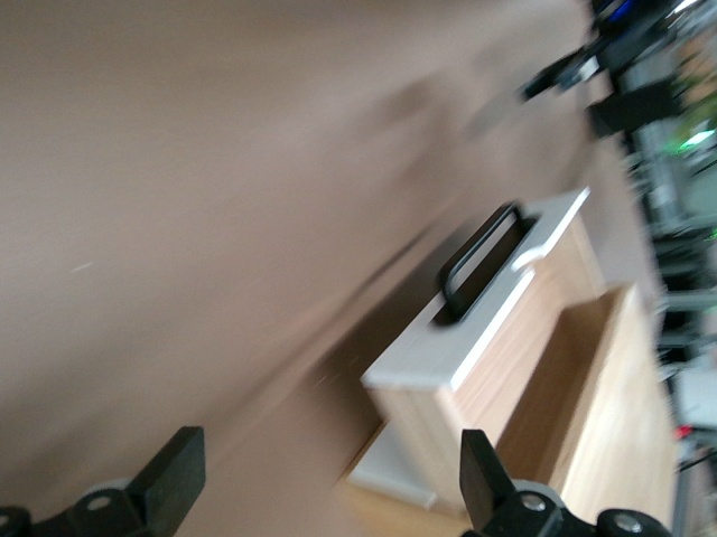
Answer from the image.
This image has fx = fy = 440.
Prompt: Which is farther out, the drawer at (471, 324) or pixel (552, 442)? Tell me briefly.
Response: Probably pixel (552, 442).

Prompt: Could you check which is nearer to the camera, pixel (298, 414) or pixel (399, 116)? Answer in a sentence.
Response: Pixel (298, 414) is nearer the lens.

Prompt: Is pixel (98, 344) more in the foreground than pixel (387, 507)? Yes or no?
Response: Yes

